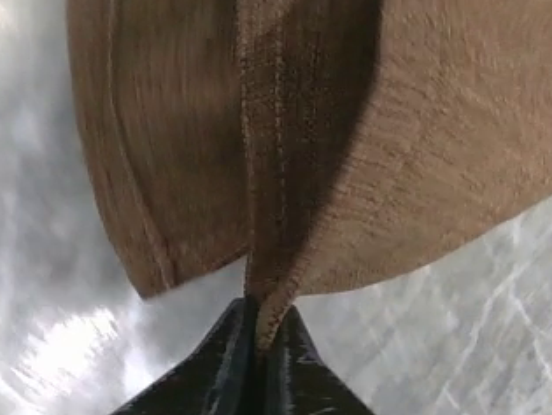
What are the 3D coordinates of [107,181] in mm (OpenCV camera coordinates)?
(-36, -6, 150)

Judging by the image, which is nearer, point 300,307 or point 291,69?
point 291,69

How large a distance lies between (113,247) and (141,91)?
1.43 inches

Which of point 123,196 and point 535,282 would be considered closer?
point 123,196

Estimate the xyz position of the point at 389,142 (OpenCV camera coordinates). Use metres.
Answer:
(0.025, -0.014, 0.148)

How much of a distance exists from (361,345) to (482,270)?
0.039 metres

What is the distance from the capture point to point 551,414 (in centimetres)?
21.3

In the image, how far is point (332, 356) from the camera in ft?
0.600

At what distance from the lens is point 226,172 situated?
0.512 feet

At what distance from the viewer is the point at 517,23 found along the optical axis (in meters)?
0.145

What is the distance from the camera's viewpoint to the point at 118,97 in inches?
5.76

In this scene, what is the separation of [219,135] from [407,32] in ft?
0.151

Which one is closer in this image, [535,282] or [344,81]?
[344,81]

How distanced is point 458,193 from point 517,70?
0.029 metres

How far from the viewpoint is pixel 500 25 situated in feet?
0.475

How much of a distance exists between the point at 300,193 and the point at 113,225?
42 mm

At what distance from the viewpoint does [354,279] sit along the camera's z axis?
0.549ft

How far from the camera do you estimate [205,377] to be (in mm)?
98

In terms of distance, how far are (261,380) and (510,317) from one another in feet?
0.385

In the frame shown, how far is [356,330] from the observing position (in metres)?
0.182

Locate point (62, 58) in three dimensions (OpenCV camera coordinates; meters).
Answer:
(-0.044, -0.030, 0.142)
